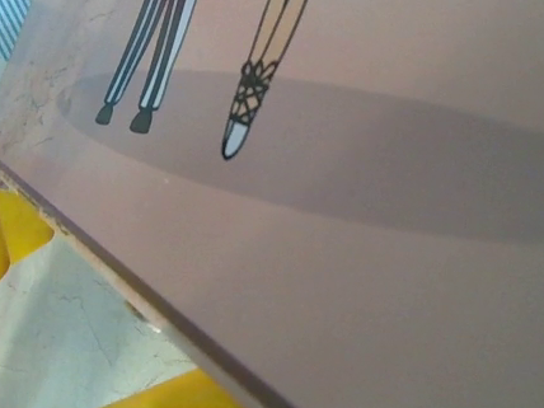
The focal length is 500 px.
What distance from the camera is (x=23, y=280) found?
0.356 m

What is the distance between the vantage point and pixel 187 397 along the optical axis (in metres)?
0.074

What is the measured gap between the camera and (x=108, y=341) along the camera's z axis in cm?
24.1

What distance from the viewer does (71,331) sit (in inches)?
10.85

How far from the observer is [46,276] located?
326 millimetres

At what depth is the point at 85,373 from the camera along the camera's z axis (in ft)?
0.819
